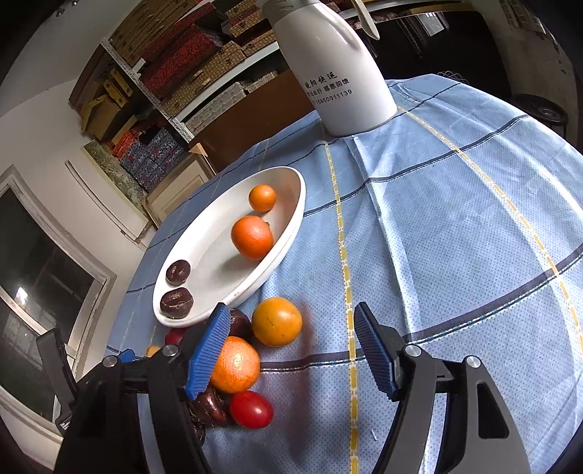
the orange - width (meters) ... 0.037
the orange camera distance (meters) ... 0.149
the red tomato depth estimate (meters) ... 0.117
